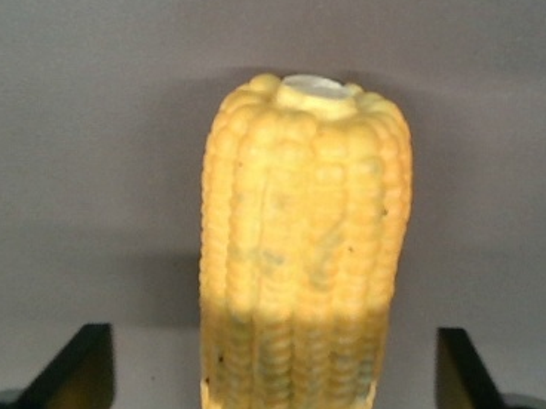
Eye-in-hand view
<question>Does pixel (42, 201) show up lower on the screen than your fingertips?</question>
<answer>No.</answer>
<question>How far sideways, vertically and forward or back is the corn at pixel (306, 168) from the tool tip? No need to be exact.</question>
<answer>Getting the fingertips onto the corn at pixel (306, 168) requires moving 0.01m to the right, 0.06m up and 0.04m back.</answer>
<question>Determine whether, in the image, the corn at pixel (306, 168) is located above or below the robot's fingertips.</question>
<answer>The corn at pixel (306, 168) appears above the robot's fingertips in the image.</answer>
